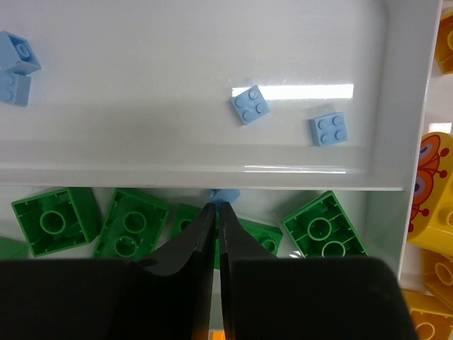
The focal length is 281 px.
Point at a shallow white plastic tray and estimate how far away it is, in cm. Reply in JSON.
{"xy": [396, 107], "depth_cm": 14.5}
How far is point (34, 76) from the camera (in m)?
0.151
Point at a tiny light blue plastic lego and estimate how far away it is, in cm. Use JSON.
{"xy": [225, 194], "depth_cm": 15.9}
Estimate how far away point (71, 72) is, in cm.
15.1
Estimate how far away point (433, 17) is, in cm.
12.1
